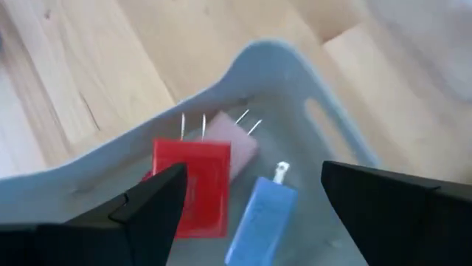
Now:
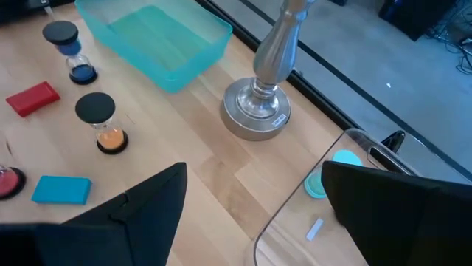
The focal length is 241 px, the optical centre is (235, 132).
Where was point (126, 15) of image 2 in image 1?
out of view
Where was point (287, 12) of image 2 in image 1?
out of view
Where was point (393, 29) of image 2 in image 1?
out of view
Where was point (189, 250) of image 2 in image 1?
out of view
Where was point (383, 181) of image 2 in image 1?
on the gripper
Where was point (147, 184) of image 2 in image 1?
on the gripper
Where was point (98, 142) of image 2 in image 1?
out of view
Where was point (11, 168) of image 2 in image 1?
out of view
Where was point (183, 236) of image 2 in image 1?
out of view
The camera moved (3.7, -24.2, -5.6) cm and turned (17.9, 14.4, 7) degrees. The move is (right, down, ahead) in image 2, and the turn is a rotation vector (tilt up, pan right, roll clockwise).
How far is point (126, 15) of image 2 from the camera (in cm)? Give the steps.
Match in image 1: out of view, so can't triangulate
Estimated depth ~ 54.6 cm
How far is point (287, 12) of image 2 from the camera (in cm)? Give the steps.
Match in image 1: out of view, so can't triangulate
Estimated depth ~ 28.4 cm
